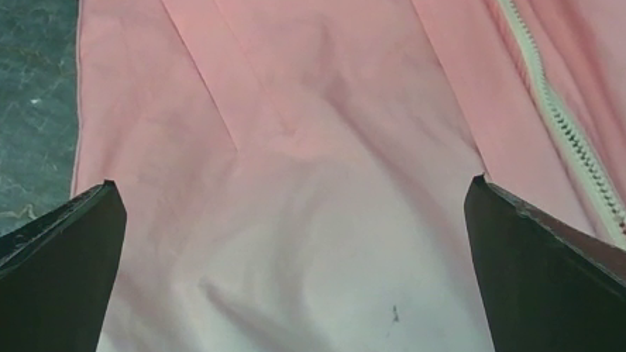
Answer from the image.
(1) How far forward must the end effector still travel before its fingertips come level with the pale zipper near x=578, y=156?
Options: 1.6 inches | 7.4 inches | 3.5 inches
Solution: 3.5 inches
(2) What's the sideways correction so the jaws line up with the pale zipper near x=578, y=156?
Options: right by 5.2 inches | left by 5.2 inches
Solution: right by 5.2 inches
